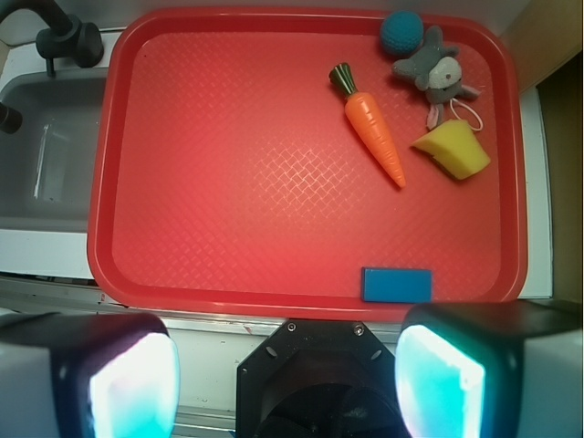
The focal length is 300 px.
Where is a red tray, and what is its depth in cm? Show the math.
Pixel: (236, 182)
Endpoints: (97, 154), (523, 172)
Size in the image = √((523 - 97)² + (172 - 154)²) = 426 px
Actual size ≈ 41.3 cm
Depth = focal length · actual size / size in the image = 300 · 41.3 / 426 = 29.1 cm
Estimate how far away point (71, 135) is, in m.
0.318
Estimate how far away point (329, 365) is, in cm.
22.8
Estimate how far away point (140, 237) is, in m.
0.291
